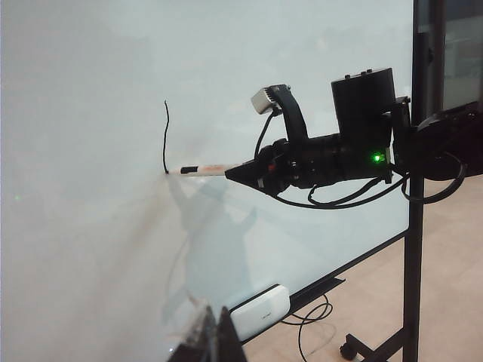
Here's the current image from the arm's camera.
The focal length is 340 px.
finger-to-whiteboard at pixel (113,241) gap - 44.0 centimeters
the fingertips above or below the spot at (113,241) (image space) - below
